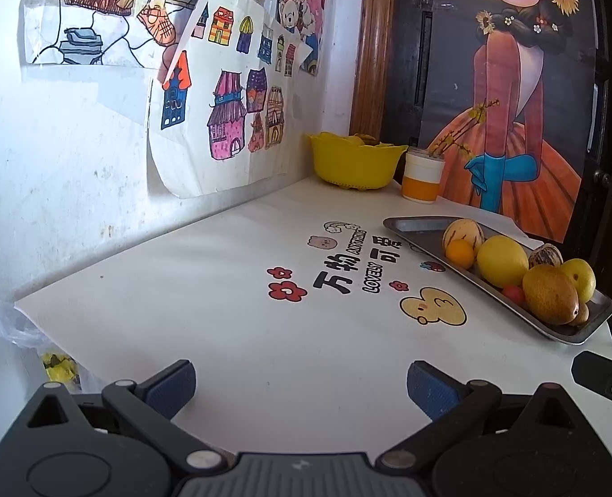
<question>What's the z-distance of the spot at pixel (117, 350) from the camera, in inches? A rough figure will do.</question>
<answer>6 inches</answer>
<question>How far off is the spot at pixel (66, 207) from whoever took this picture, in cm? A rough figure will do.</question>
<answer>20 centimetres</answer>
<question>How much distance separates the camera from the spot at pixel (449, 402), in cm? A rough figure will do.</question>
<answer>9 centimetres</answer>
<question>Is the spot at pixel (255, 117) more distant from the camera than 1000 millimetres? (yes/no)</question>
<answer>No</answer>
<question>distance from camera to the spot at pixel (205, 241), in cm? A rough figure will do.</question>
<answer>31 centimetres</answer>
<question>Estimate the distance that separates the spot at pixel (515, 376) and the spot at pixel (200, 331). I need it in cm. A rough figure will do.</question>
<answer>21 centimetres</answer>
